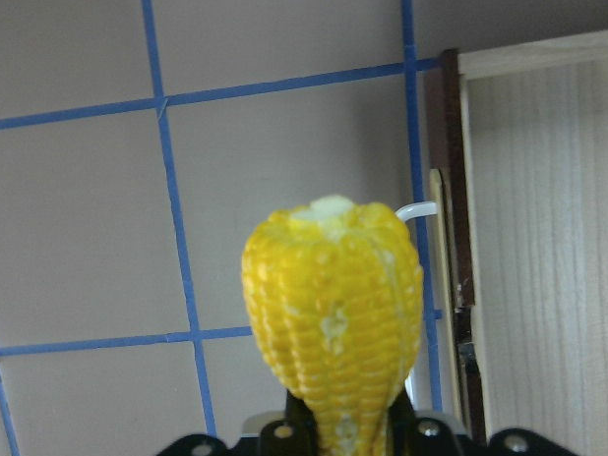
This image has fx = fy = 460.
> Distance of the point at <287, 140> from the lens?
Approximately 17.4 in
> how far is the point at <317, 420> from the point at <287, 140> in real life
Approximately 13.6 in
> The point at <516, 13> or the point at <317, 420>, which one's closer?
The point at <317, 420>
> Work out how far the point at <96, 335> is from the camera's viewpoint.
Approximately 19.6 in
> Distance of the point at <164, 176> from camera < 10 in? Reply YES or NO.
NO
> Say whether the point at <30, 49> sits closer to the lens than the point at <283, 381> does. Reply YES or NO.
NO
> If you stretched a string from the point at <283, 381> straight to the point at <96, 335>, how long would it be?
Approximately 17.1 in
